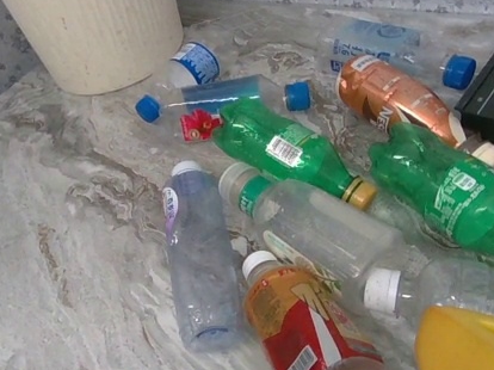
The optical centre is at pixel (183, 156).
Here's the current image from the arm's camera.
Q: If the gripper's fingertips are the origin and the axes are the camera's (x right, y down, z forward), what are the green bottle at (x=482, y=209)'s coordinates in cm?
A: (20.8, 0.1, 22.9)
